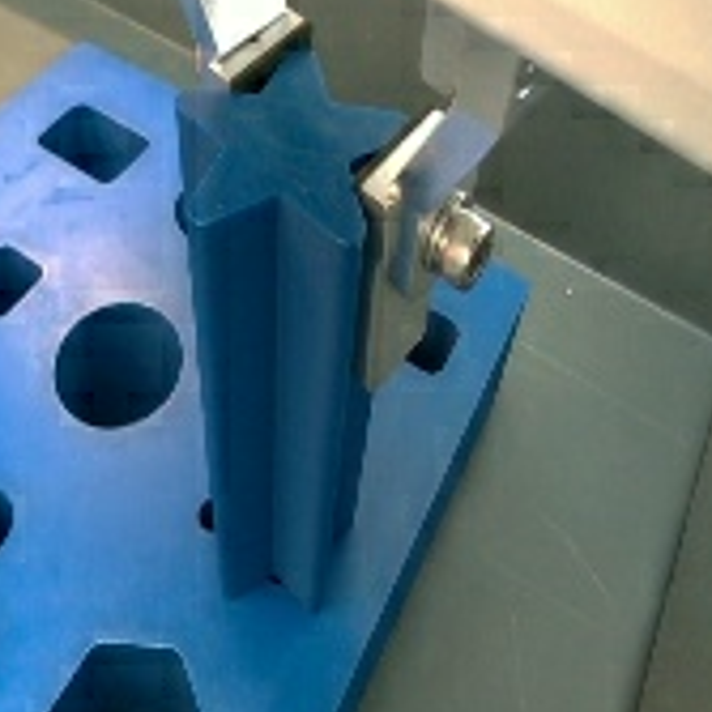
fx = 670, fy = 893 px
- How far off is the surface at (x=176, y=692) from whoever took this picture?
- 18.8 cm
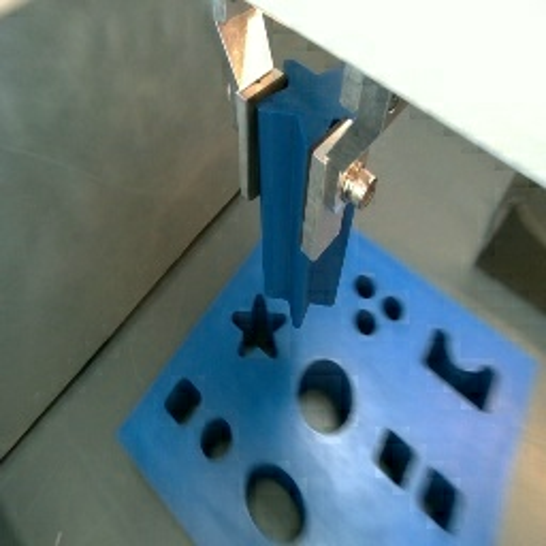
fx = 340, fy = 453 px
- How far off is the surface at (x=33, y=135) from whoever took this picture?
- 27.7 cm
